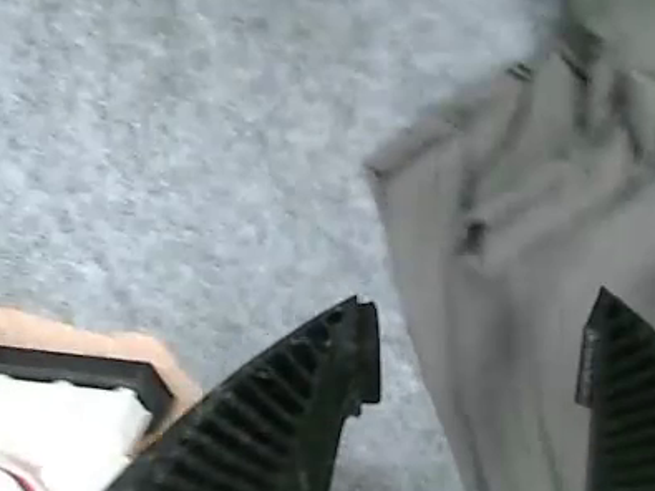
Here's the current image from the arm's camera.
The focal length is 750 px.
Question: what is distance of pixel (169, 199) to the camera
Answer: around 16.9 centimetres

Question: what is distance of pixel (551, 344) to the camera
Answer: around 17.4 centimetres

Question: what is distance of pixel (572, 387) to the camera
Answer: around 17.9 centimetres

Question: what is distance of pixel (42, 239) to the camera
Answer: around 17.9 centimetres

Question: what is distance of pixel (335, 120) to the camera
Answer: around 15.5 centimetres

